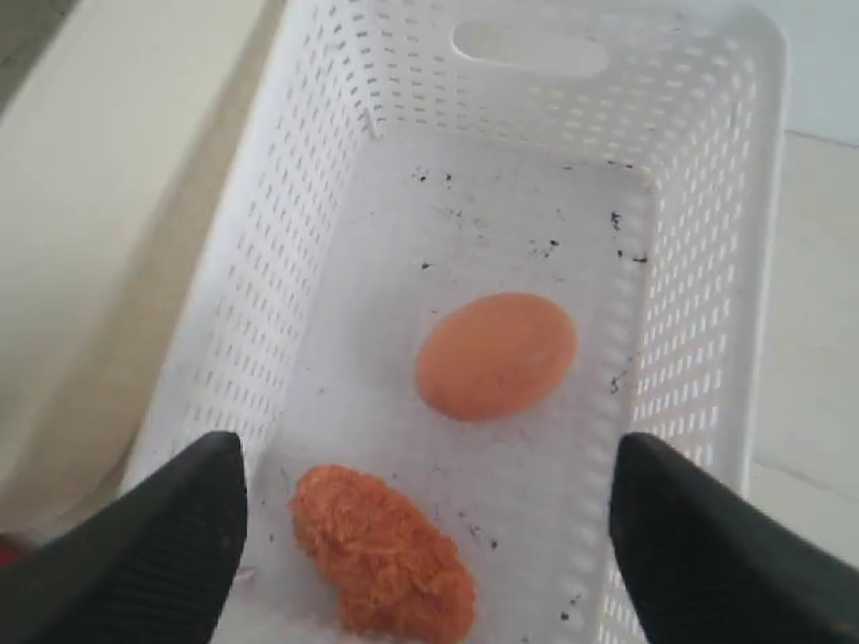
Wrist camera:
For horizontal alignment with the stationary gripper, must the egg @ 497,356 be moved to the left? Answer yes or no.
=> yes
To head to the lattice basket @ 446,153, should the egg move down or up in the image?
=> up
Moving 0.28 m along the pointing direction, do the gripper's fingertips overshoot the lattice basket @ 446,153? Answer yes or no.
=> yes
